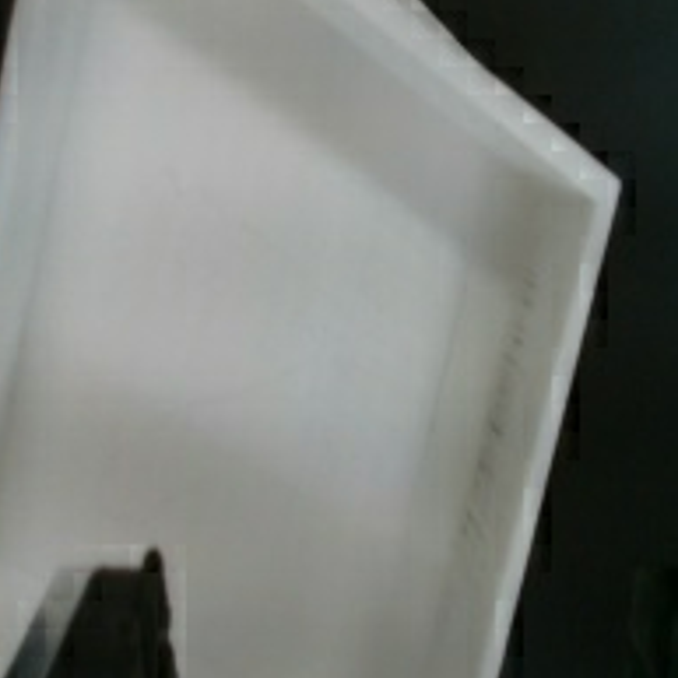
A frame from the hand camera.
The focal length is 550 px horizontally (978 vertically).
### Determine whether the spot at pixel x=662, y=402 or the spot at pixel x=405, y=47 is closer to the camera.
spot at pixel x=405, y=47

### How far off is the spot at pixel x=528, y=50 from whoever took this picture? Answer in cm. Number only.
22.9

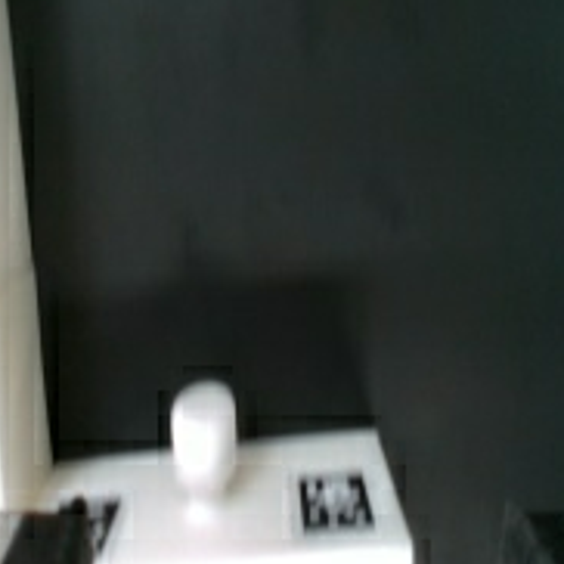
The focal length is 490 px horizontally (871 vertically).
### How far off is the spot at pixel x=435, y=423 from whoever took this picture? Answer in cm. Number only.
17.1

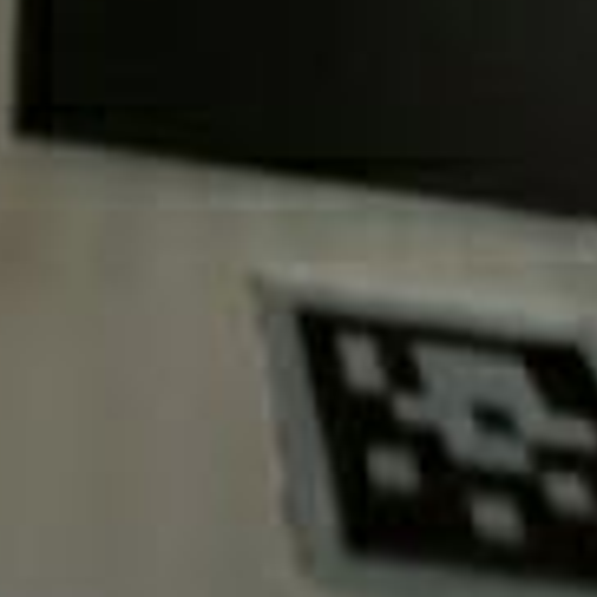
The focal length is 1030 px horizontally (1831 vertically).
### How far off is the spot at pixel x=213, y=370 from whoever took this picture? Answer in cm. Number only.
6.3

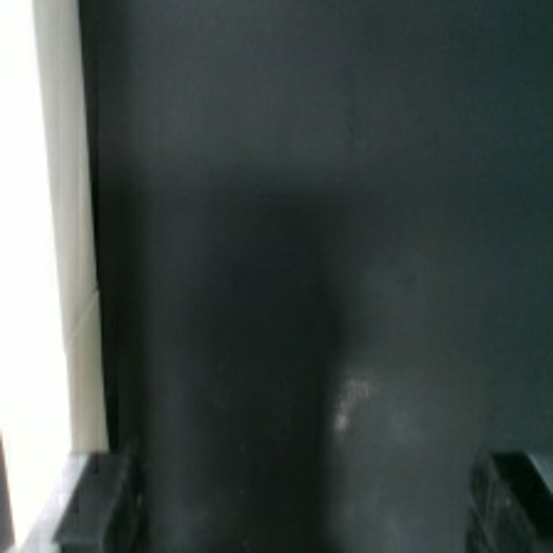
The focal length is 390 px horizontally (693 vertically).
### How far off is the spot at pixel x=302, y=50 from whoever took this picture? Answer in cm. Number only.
13.4

